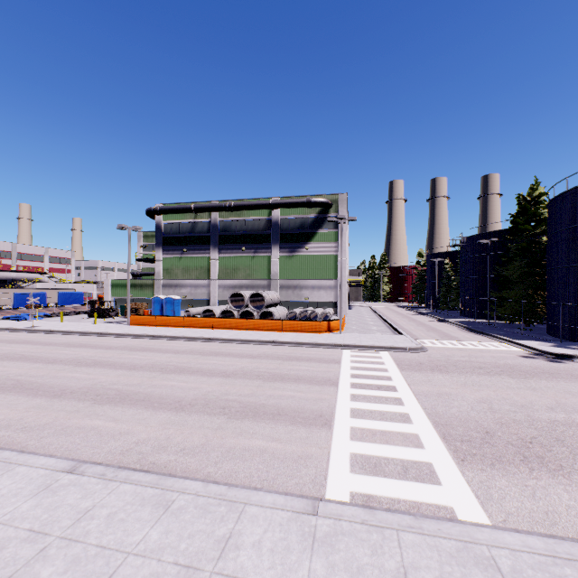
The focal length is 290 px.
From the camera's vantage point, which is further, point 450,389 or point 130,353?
point 130,353

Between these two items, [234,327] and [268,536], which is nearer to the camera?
[268,536]

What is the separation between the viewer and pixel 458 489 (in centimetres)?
587

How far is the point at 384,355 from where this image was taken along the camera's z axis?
1794cm

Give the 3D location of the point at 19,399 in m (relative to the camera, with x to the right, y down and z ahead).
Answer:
(-9.60, 3.94, 10.29)

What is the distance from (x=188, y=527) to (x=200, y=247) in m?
35.5

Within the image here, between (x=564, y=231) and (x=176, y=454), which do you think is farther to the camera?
(x=564, y=231)

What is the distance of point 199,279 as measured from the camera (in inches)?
1458

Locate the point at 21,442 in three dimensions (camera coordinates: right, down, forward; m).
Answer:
(-6.93, 3.96, 7.48)

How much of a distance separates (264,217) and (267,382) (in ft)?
87.0

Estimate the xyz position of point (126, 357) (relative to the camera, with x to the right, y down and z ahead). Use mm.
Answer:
(-9413, 3959, 16781)

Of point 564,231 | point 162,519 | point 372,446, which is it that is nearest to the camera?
point 162,519

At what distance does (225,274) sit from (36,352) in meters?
21.1

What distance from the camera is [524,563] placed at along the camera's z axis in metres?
4.00

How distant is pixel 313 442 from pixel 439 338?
21.0 metres

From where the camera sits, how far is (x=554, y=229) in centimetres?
2523

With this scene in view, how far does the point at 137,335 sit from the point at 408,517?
23557 mm

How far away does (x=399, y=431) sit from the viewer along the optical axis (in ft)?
27.1

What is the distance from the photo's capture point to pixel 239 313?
2931 cm

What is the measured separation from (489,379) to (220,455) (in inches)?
490

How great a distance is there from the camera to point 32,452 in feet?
22.5

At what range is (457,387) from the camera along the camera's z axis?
1203cm

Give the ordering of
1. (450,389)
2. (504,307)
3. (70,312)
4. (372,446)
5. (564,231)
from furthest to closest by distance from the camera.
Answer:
(70,312) > (504,307) > (564,231) > (450,389) > (372,446)
